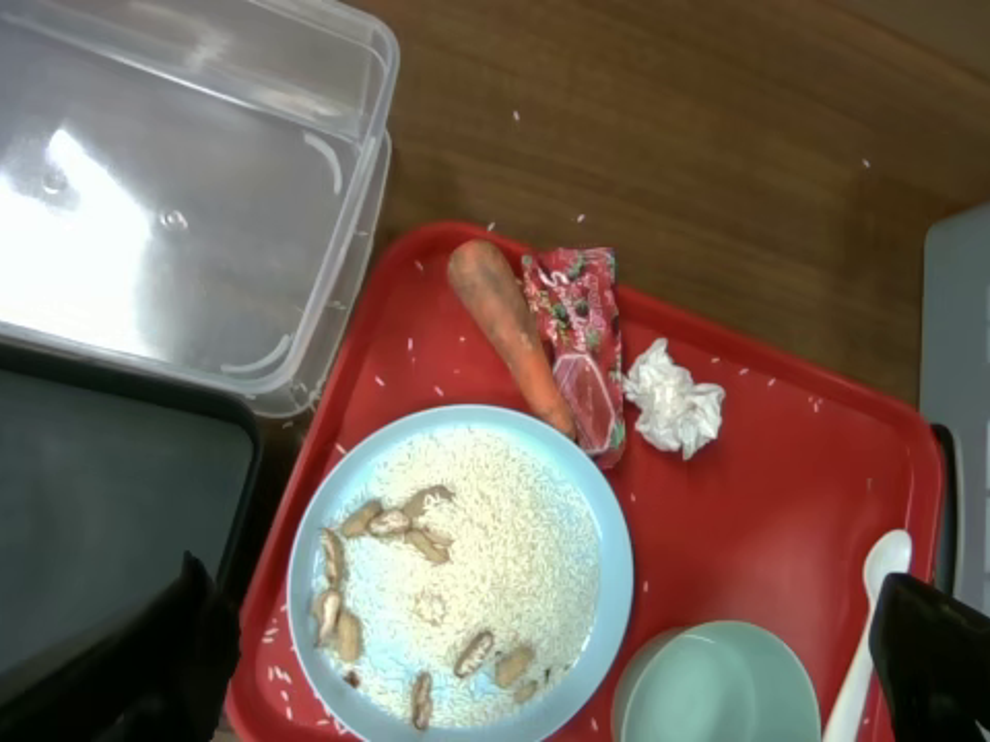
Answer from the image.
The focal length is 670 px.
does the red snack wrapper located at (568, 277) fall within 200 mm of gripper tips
nope
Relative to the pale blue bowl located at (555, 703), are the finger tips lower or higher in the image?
higher
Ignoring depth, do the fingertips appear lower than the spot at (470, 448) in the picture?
yep
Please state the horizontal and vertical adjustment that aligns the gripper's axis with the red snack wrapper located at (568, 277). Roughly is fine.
right: 8 mm; down: 53 mm
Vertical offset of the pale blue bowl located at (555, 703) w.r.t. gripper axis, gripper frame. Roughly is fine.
down: 252 mm
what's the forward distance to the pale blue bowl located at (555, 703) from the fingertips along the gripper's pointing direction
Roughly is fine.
178 mm
